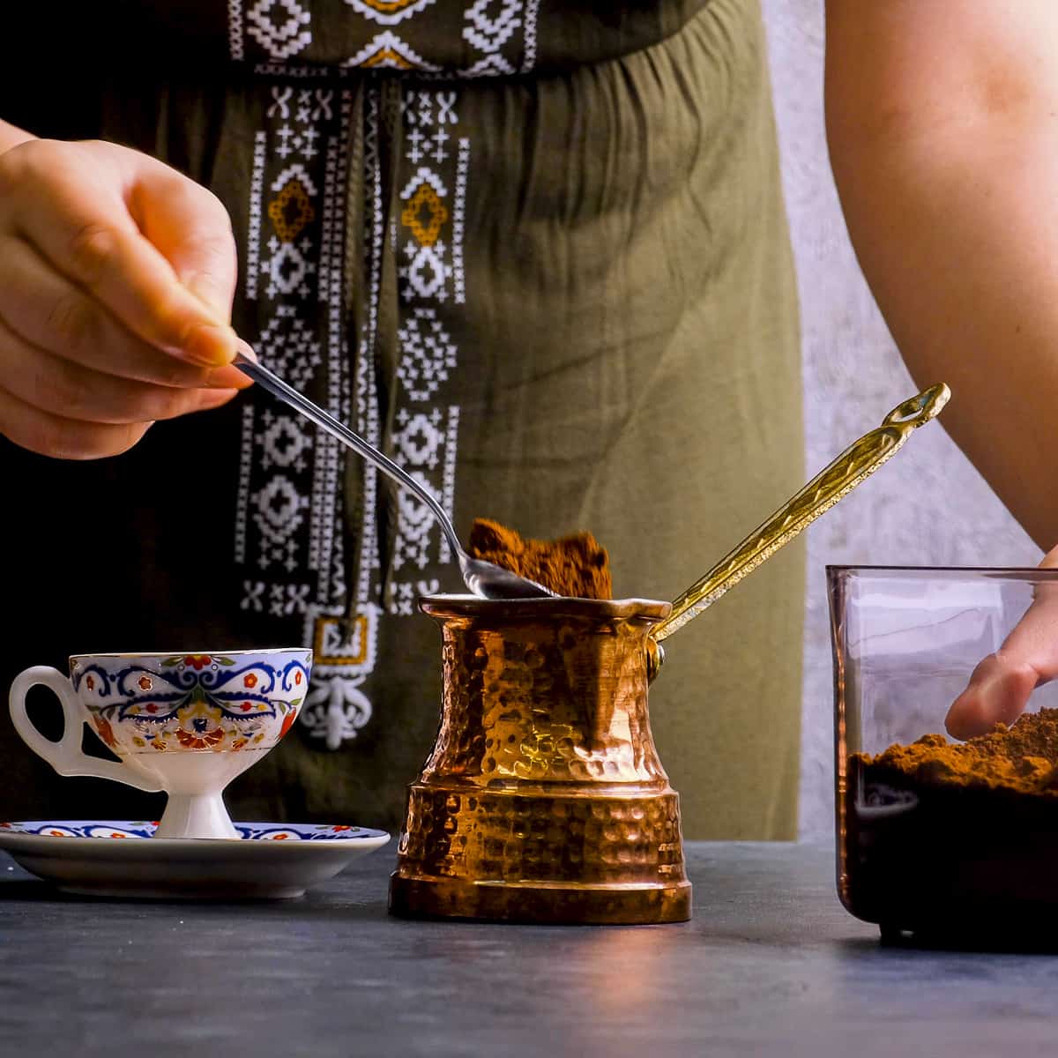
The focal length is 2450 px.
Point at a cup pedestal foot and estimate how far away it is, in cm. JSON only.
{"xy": [196, 816], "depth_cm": 71.5}
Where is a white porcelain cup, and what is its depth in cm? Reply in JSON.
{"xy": [171, 721], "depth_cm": 69.4}
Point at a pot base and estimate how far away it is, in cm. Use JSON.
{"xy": [540, 900], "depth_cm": 62.0}
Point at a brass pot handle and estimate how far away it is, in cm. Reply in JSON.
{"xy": [802, 511], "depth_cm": 66.0}
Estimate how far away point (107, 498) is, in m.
0.954
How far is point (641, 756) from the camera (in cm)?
65.0
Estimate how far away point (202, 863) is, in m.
0.649
